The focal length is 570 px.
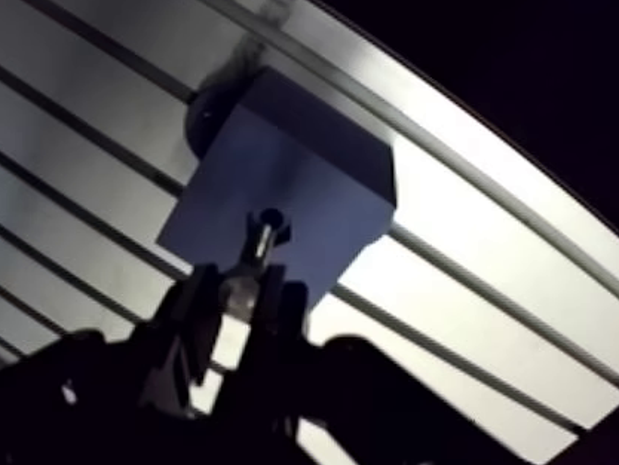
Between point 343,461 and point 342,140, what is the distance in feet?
0.847

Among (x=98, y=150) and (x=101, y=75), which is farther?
(x=98, y=150)

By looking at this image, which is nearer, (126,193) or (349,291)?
(126,193)

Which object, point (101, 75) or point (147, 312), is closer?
point (101, 75)

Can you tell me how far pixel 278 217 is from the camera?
9.00 inches

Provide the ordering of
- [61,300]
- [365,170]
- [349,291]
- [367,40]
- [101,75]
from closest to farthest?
[365,170] < [367,40] < [101,75] < [349,291] < [61,300]

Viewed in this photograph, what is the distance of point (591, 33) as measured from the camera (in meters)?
0.819

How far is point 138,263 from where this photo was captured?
1.097 ft

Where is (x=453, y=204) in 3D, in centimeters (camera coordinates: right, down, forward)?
(7.5, -1.5, 29.2)

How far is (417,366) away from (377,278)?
2.82 inches

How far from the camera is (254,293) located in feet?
0.578

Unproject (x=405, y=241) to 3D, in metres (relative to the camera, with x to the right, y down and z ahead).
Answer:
(0.053, 0.005, 0.313)

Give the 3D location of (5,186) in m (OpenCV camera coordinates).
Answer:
(-0.191, -0.028, 0.319)

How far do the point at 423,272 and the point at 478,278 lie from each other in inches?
1.38

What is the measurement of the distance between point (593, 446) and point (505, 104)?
1.545 metres

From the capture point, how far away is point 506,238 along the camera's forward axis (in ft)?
0.979

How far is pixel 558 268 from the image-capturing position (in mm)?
303

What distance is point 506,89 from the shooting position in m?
0.885

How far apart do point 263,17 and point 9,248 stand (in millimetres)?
227

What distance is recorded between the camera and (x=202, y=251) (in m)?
0.240

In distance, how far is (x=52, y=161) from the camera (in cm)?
30.8

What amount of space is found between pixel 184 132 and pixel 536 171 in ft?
0.596

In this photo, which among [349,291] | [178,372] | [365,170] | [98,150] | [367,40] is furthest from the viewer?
[349,291]
